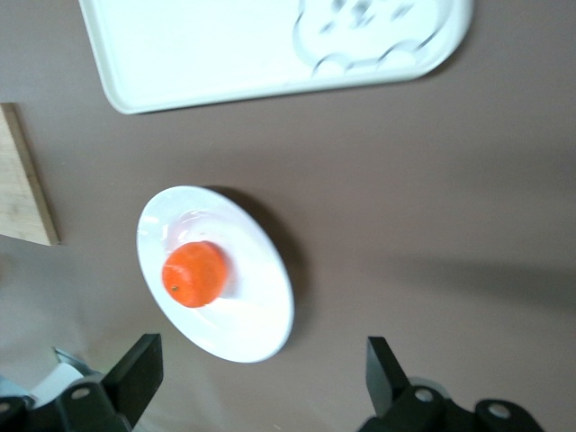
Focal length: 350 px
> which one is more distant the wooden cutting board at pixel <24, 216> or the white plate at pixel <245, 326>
the wooden cutting board
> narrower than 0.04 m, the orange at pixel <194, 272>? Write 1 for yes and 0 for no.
0
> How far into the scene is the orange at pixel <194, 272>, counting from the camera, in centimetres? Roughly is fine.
about 37 cm
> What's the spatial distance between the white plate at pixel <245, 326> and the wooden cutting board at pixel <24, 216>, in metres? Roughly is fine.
about 0.47 m
